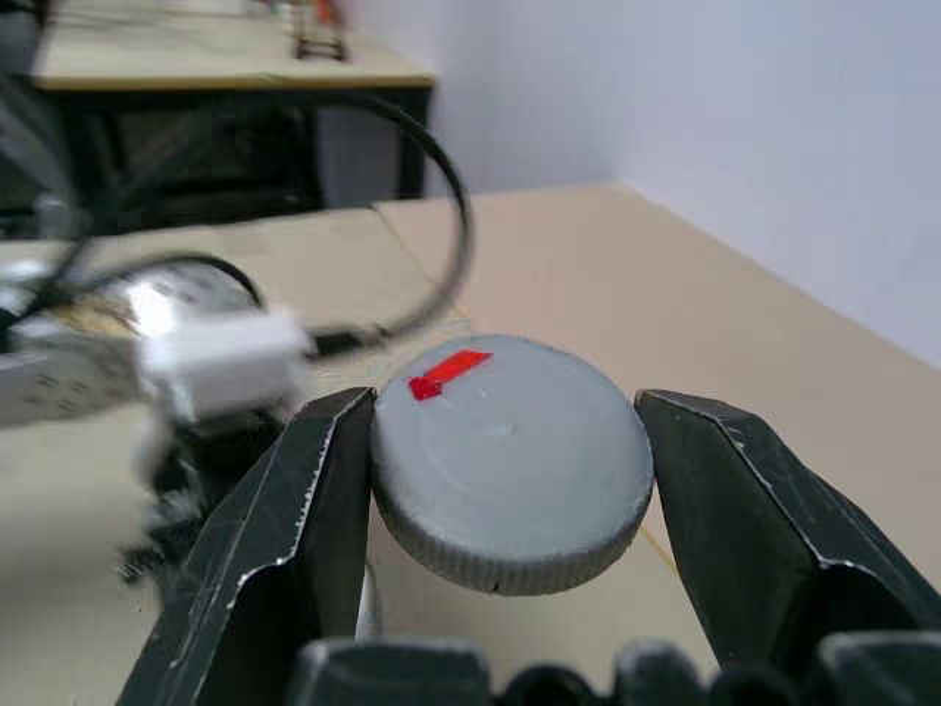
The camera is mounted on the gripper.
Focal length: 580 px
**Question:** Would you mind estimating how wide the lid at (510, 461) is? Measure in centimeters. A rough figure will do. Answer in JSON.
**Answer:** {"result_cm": 4}

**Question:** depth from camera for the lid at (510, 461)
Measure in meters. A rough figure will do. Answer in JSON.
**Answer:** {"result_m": 0.09}

